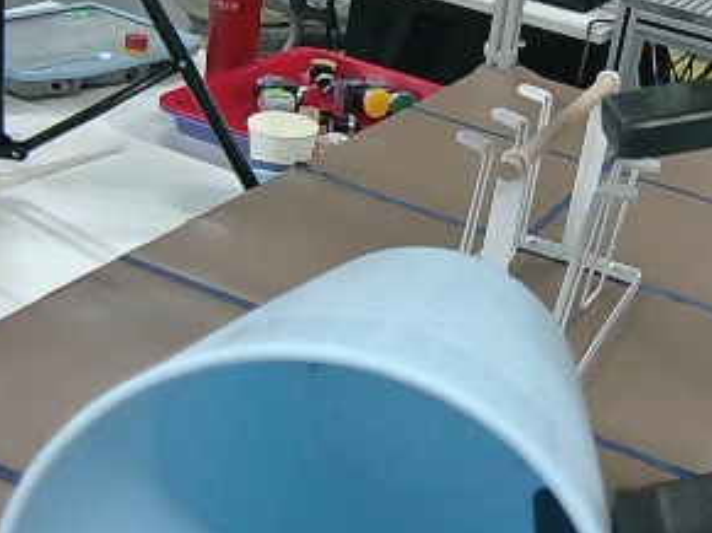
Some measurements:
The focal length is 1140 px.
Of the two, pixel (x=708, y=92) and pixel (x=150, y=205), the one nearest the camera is pixel (x=708, y=92).
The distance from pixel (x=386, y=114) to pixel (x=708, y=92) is 123 centimetres.
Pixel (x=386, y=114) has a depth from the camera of 143 centimetres.
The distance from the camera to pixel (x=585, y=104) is 84 centimetres.
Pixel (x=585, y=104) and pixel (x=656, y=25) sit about 115 centimetres from each other.
